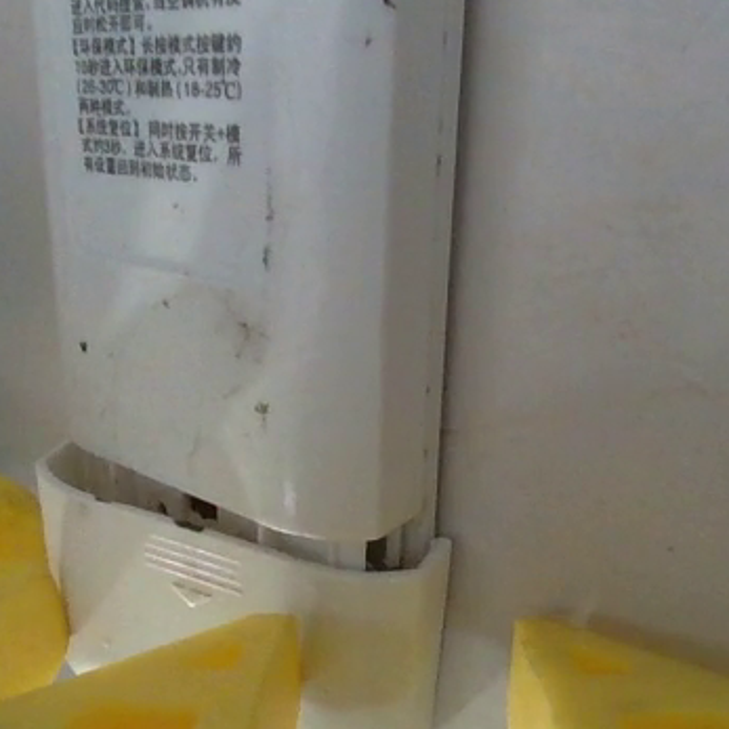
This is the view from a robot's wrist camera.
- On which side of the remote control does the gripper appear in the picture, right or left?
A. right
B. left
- A. right
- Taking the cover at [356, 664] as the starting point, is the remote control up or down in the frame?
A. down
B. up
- B. up
